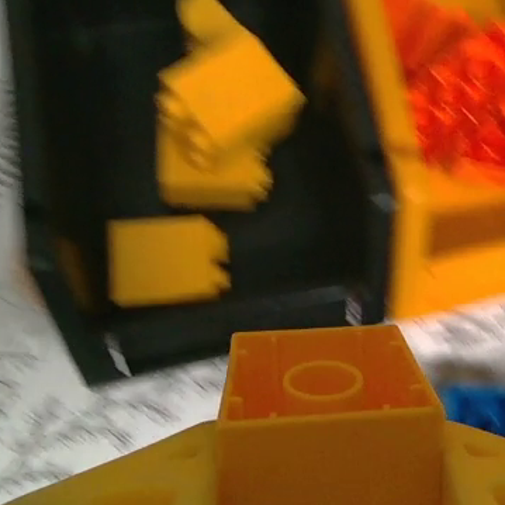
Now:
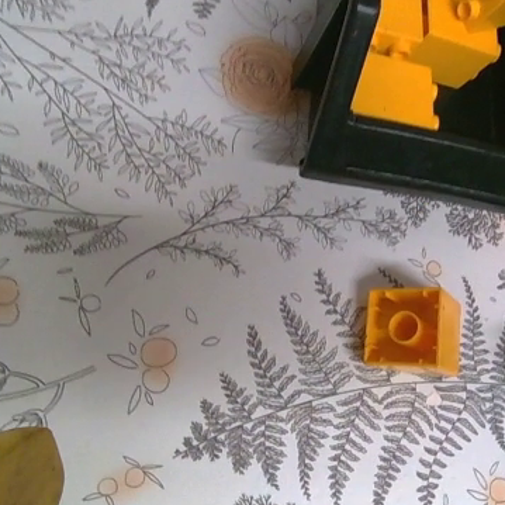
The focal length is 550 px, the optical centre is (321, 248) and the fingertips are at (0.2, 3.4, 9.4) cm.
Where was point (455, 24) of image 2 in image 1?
[193, 172]
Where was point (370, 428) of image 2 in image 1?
out of view
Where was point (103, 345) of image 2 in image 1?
out of view
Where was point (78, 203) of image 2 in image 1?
out of view
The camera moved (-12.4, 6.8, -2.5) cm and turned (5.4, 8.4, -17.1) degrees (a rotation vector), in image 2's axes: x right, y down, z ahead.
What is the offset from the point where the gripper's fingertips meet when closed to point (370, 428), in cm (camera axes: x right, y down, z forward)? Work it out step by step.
In image 1: out of view, so can't triangulate
Depth ≈ 22.3 cm
Right of the camera = (x − centre x) × depth ÷ focal length = (370 − 321) × 22.3 ÷ 550 = 2.0 cm
Down from the camera = (y − centre y) × depth ÷ focal length = (428 − 248) × 22.3 ÷ 550 = 7.3 cm
Offset = (right, down, depth) − fingertips = (2.0, 7.3, 22.3) − (0.2, 3.4, 9.4) = (1.8, 3.9, 12.9) cm
Would closing now pinch that exact spot? no
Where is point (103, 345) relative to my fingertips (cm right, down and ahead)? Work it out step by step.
In image 1: out of view, so can't triangulate
Depth ≈ 19.7 cm
Right of the camera = (x − centre x) × depth ÷ focal length = (103 − 321) × 19.7 ÷ 550 = -7.8 cm
Down from the camera = (y − centre y) × depth ÷ focal length = (345 − 248) × 19.7 ÷ 550 = 3.5 cm
Offset = (right, down, depth) − fingertips = (-7.8, 3.5, 19.7) − (0.2, 3.4, 9.4) = (-8.0, 0.1, 10.3) cm
Would closing now pinch that exact spot? no
